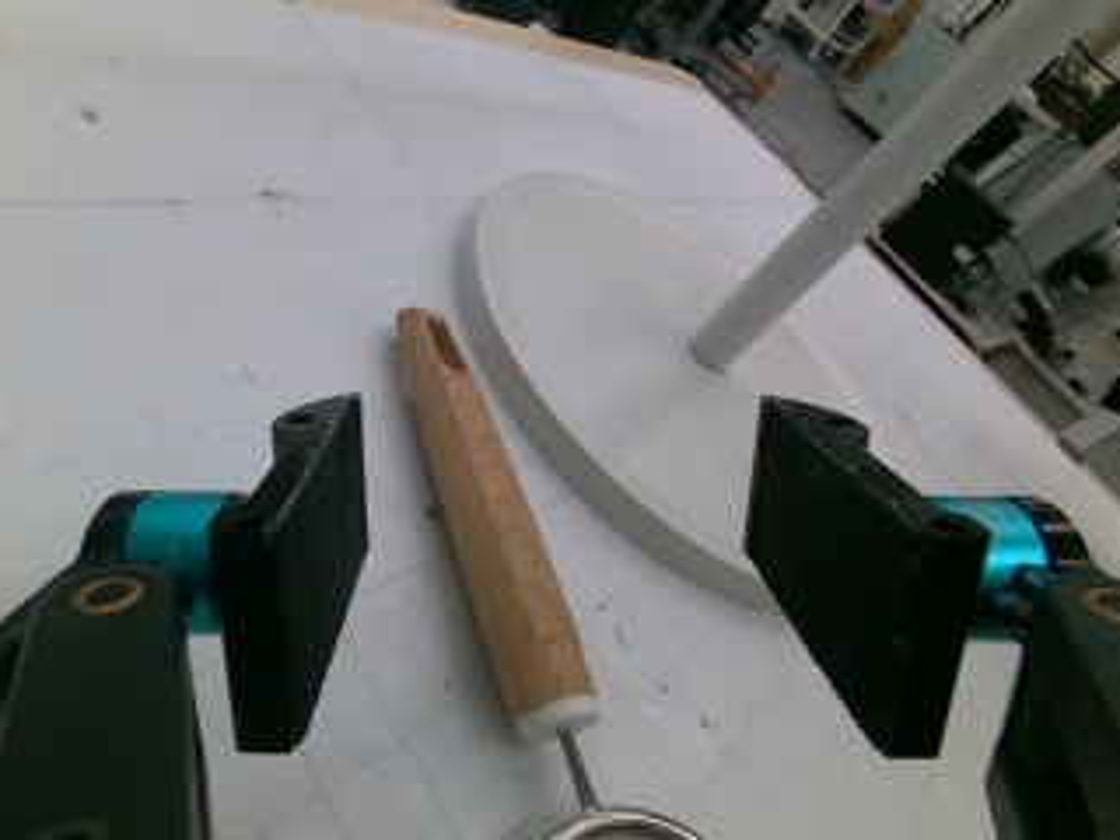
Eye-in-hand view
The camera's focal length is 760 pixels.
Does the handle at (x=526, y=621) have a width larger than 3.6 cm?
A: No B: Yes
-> A
